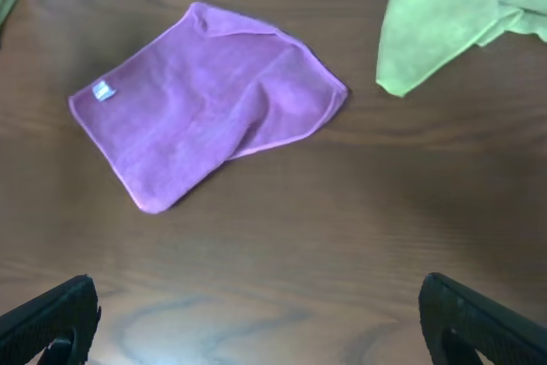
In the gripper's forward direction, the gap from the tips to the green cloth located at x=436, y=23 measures 36 cm.
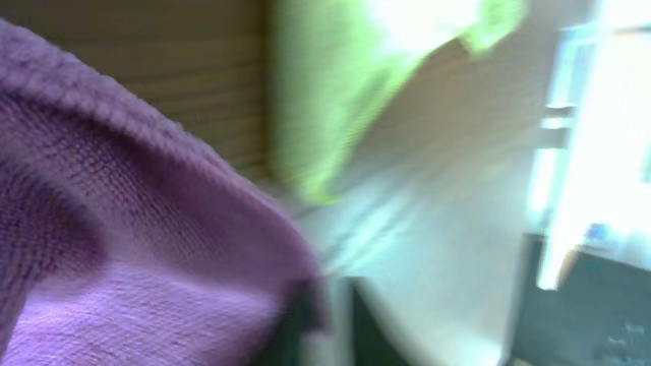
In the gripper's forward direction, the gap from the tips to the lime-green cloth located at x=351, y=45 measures 9 cm.
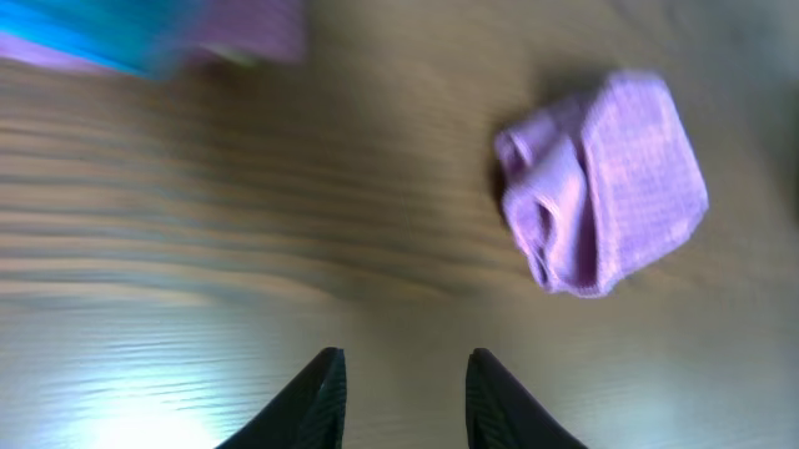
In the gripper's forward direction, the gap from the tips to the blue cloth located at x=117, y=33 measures 9 cm.
